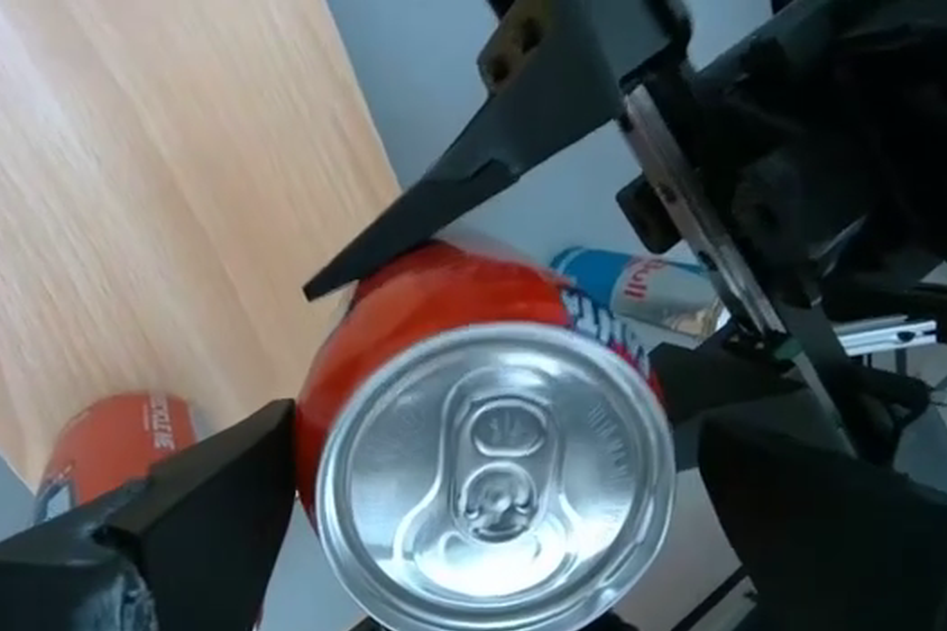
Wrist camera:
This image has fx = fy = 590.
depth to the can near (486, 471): 89 millimeters.
